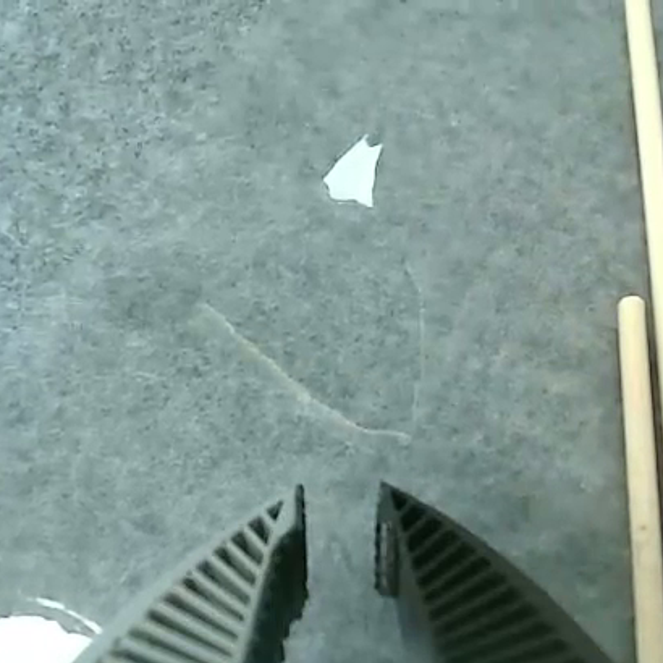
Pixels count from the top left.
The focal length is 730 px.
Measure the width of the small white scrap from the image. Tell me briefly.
About 0.01 meters across.
